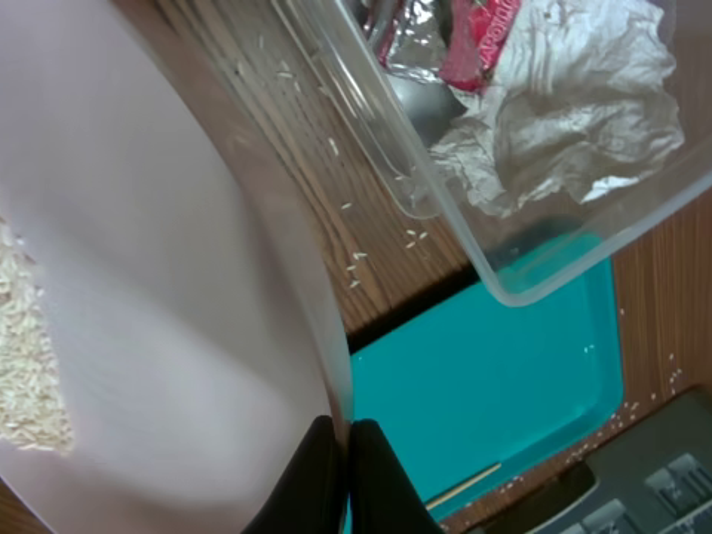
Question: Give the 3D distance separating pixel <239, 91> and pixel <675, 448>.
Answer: 61.4 centimetres

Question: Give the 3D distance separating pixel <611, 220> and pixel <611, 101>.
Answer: 6.3 centimetres

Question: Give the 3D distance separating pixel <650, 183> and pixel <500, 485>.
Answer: 45.2 centimetres

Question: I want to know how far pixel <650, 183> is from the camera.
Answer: 22.3 centimetres

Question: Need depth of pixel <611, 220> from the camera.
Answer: 22.2 centimetres

